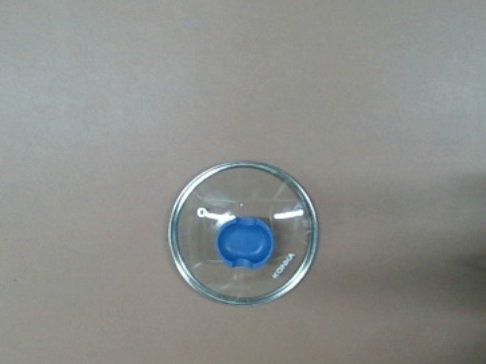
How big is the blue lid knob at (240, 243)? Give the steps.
Physical size ≈ 6.1 cm
Opposite edges: (216, 243), (274, 243)
Apparent size = 274 − 216 = 58 px
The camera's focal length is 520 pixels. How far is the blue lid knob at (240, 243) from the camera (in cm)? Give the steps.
Distance = focal length × physical size / apparent size = 520 × 6.1 / 58 = 54.7 cm
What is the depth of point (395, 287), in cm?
62.1
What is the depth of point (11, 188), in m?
0.60
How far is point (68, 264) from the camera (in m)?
0.62
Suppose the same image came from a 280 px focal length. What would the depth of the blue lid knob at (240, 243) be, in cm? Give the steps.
Distance = focal length × physical size / apparent size = 280 × 6.1 / 58 = 29.4 cm
